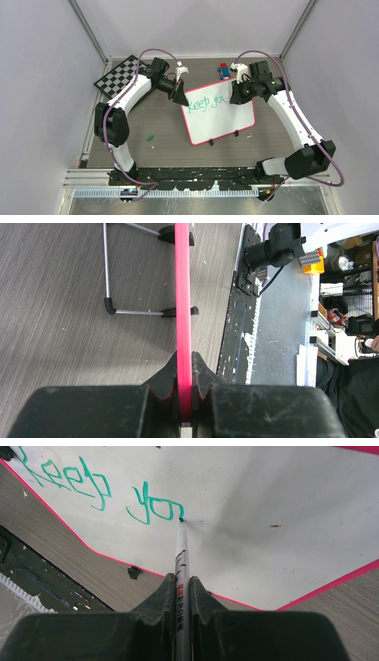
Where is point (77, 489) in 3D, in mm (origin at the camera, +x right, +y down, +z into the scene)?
(-110, -67, 192)

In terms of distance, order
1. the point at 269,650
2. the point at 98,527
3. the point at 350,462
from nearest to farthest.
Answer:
the point at 269,650 < the point at 350,462 < the point at 98,527

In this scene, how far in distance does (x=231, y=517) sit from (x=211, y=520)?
0.061ft

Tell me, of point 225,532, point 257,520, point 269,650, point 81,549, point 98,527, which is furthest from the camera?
point 81,549

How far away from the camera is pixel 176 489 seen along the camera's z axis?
0.143 meters

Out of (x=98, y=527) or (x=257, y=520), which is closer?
(x=257, y=520)

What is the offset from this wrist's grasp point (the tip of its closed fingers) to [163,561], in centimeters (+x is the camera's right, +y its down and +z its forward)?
(-3.2, -0.9, 13.6)

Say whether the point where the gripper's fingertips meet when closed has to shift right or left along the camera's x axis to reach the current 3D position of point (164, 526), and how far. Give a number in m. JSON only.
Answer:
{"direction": "left", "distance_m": 0.020}

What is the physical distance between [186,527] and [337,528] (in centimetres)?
11.6

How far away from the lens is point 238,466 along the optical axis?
0.362ft

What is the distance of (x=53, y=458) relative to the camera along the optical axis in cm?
16.3

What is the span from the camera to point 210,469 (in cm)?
11.9

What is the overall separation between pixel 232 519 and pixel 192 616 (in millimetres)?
87

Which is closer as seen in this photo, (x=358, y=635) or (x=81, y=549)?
(x=358, y=635)

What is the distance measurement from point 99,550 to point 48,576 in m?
0.187

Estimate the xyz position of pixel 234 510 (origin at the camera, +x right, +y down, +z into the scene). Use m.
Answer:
(0.035, -0.033, 0.142)

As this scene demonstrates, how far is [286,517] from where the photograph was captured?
0.129 meters

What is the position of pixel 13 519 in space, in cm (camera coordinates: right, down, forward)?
(-38.5, -8.2, 42.4)

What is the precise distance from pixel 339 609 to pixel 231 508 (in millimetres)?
308

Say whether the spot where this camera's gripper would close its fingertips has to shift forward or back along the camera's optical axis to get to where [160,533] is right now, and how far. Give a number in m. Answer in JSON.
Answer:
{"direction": "forward", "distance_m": 0.065}

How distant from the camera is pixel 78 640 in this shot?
3.2 centimetres

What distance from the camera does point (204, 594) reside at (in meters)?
0.102

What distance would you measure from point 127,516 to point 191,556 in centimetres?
8.7

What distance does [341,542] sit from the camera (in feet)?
0.430

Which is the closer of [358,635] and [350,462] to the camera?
[350,462]

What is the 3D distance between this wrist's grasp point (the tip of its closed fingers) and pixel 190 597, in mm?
43

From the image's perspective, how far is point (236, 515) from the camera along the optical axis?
0.479 feet
